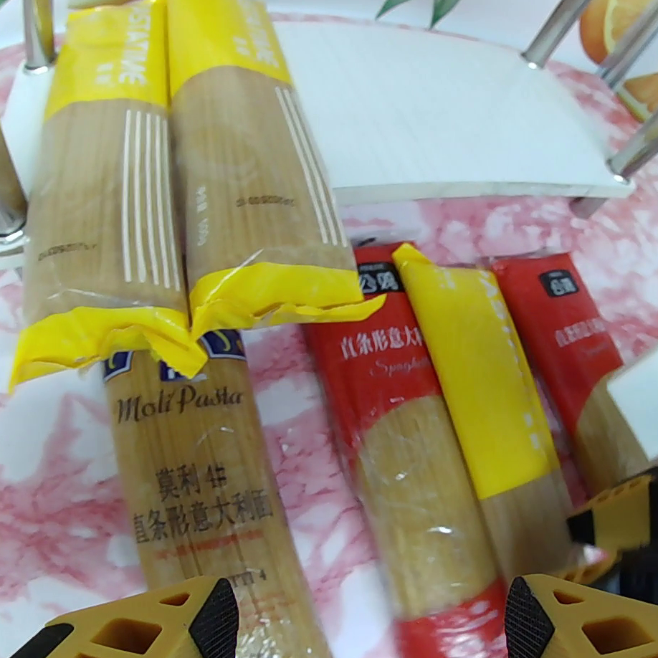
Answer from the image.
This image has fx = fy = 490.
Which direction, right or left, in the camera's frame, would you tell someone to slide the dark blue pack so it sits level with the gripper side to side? right
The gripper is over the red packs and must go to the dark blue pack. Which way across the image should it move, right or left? left
